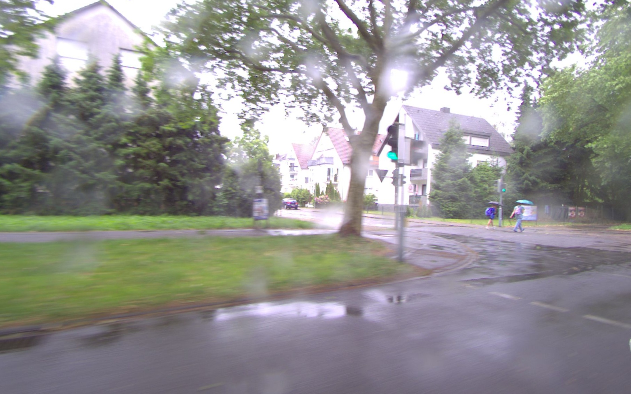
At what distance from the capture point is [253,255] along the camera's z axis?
7.22 metres

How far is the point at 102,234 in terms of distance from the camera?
9967 mm

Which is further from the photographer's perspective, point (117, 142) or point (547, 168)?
point (547, 168)

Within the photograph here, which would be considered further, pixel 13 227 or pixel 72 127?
pixel 72 127

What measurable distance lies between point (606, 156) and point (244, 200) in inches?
1117

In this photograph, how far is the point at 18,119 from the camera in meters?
18.8

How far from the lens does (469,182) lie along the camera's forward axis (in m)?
32.6

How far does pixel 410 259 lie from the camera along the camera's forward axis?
27.6 ft

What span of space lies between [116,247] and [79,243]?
114 centimetres

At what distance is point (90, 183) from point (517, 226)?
25.1 meters

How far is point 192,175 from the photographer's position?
22.5 metres

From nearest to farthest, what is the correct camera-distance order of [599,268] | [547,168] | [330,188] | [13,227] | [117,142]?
1. [599,268]
2. [13,227]
3. [117,142]
4. [547,168]
5. [330,188]

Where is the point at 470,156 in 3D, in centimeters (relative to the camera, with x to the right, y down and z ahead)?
(1736, -437, 3860)

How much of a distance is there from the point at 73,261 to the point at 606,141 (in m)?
32.9

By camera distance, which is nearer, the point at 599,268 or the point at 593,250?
the point at 599,268

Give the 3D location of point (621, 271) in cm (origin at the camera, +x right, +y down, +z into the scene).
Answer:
(691, 162, 772)

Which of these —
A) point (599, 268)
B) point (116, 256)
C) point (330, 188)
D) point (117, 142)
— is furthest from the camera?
point (330, 188)

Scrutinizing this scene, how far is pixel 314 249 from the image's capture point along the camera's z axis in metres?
8.32

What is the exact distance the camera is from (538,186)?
34.8 metres

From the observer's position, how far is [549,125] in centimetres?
3140

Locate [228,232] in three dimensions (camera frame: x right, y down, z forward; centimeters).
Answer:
(-272, 106, 1065)

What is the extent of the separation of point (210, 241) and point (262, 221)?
576 cm

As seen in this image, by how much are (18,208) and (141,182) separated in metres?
6.22
